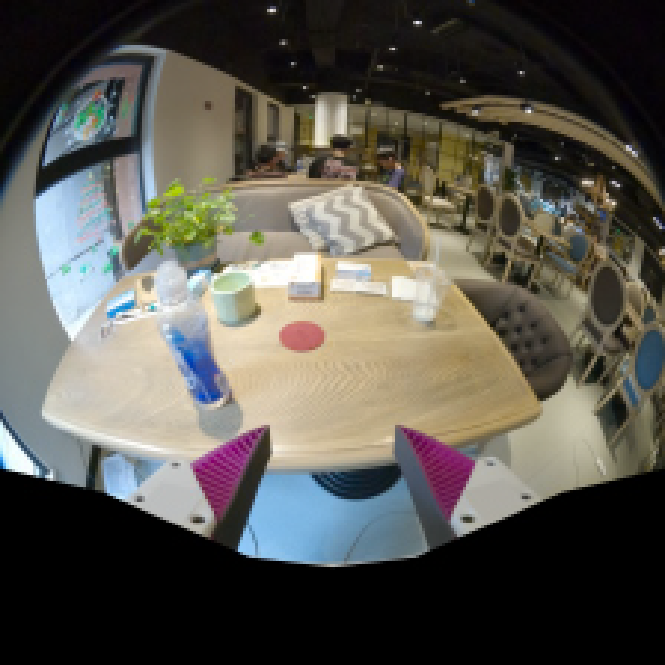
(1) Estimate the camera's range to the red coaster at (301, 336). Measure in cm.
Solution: Looks like 47.8cm.
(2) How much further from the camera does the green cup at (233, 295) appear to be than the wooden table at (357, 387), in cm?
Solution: I'd say 8.0cm.
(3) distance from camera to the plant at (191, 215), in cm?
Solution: It's roughly 54.0cm from the lens.
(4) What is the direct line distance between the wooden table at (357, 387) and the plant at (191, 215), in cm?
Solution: It's about 57.3cm.
